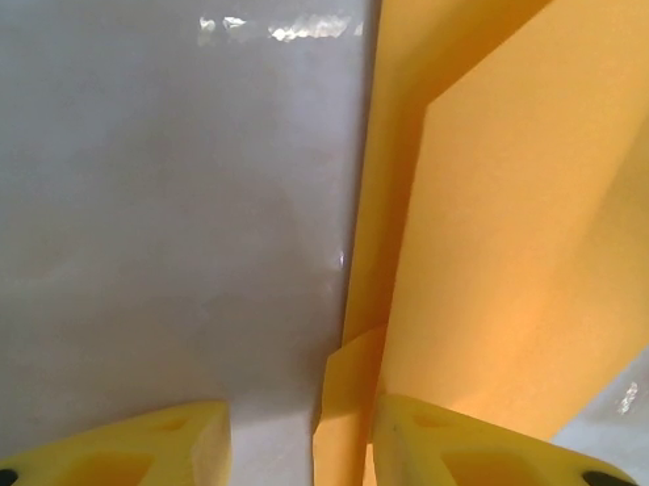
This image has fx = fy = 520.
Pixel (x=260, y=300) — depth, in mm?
84 mm, roughly.
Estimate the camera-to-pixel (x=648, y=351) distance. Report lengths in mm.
Depth: 138 mm.
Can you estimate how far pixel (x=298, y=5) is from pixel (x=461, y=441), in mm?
Approximately 64 mm.
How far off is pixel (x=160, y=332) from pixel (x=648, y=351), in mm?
The distance is about 125 mm.
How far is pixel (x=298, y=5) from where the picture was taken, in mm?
It's roughly 68 mm from the lens.
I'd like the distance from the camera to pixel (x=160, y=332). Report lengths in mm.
Roughly 79 mm from the viewpoint.
